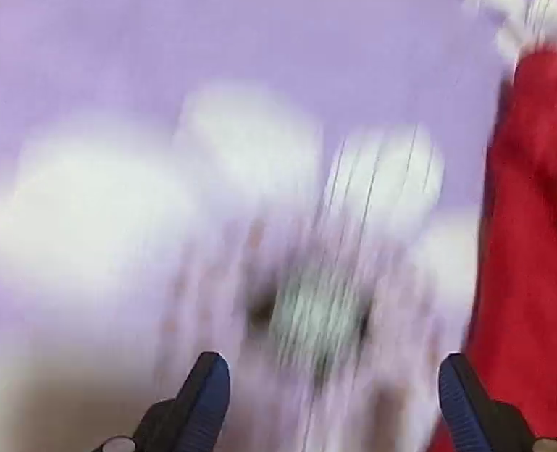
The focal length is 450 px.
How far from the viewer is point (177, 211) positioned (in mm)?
159

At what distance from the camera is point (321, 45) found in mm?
255

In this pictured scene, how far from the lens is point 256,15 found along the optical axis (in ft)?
0.83

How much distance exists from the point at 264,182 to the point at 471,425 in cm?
12.4

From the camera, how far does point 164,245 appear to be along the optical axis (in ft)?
0.49

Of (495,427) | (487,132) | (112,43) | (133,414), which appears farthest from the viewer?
(487,132)

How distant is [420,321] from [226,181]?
9.3cm

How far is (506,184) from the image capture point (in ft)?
0.71

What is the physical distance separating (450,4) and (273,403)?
42.7 centimetres

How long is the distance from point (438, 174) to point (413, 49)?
0.425 feet

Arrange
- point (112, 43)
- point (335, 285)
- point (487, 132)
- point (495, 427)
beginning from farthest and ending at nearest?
point (487, 132) > point (112, 43) > point (335, 285) > point (495, 427)

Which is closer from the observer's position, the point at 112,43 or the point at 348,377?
the point at 348,377

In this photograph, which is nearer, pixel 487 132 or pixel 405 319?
pixel 405 319

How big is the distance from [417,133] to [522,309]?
4.42 inches

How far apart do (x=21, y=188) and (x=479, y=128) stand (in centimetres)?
25.8

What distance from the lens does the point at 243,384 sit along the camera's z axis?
13.2cm

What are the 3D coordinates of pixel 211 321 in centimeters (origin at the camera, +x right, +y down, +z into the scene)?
(-2.2, 3.1, 14.1)

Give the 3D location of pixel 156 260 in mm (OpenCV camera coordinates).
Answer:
(-42, 11, 146)

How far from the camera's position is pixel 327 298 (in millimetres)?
158

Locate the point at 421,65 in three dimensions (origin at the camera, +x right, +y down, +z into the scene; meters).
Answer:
(0.098, -0.114, 0.287)

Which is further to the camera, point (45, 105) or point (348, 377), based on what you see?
point (45, 105)

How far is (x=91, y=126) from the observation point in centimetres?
16.9

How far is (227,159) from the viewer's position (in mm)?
180
